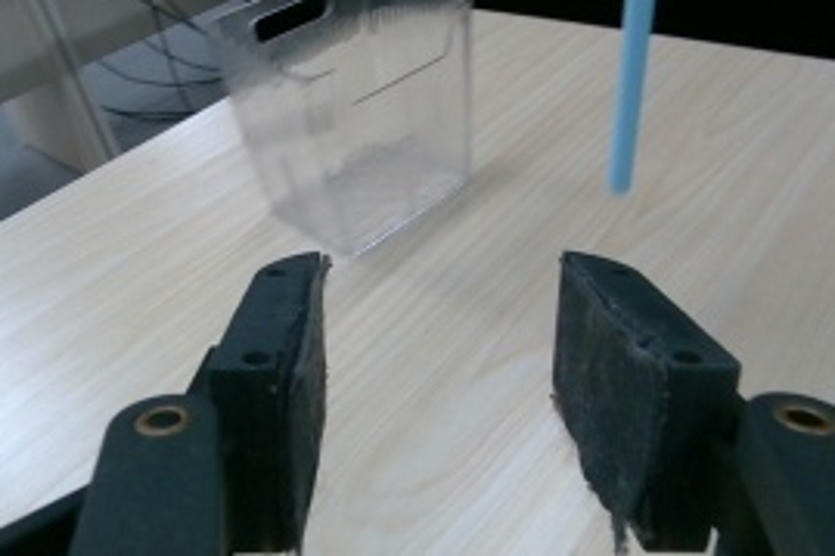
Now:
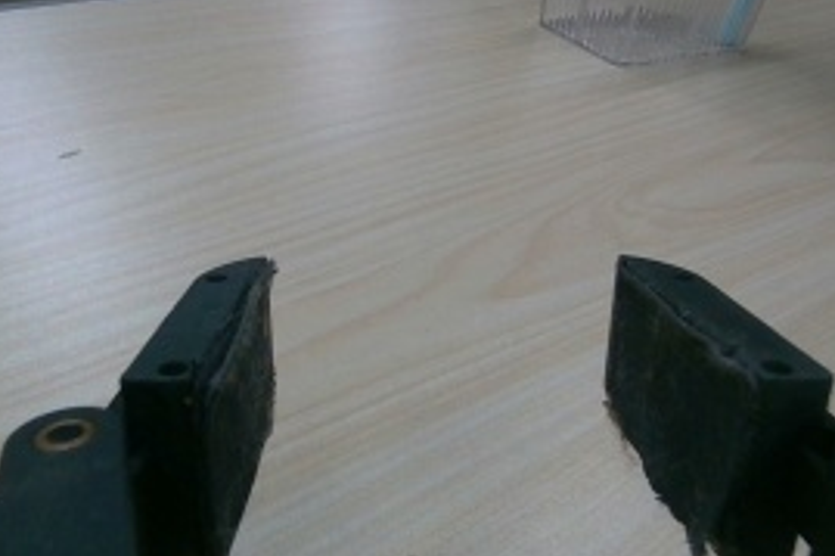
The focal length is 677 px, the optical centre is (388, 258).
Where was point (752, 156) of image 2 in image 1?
[485, 361]
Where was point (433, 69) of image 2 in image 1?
[165, 336]
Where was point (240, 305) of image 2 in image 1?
on the gripper
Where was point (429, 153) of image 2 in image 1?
hidden
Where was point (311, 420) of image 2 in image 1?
out of view
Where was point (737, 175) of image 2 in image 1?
[470, 401]
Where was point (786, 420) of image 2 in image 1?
on the gripper
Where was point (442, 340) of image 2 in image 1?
out of view
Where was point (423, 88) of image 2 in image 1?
[155, 375]
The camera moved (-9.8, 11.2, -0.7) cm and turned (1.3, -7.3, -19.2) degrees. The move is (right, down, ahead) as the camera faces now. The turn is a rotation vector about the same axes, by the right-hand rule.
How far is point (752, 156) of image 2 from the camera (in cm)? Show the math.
In image 1: (485, 361)
Lens distortion: small
Without the rotation = (485, 361) rotated by (-1.3, 7.3, 19.2) degrees = (531, 421)
Disparity in y = 421 - 156 = 265 px
Pixels from centre = 421 - 258 = 163 px
Depth = (focal length × move down - pixels from centre × move ahead) / disparity = (677 × 11.2 - 163 × (-0.7)) / 265 = (7582.4 - (-114.1)) / 265 = 7696.5 / 265 = 29.0 cm
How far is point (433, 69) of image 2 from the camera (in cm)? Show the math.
In image 1: (165, 336)
Lens distortion: small
Without the rotation = (165, 336) rotated by (-1.3, 7.3, 19.2) degrees = (240, 287)
Disparity in y = 287 - 69 = 218 px
Pixels from centre = 287 - 258 = 29 px
Depth = (focal length × move down - pixels from centre × move ahead) / disparity = (677 × 11.2 - 29 × (-0.7)) / 218 = (7582.4 - (-20.3)) / 218 = 7602.7 / 218 = 34.9 cm
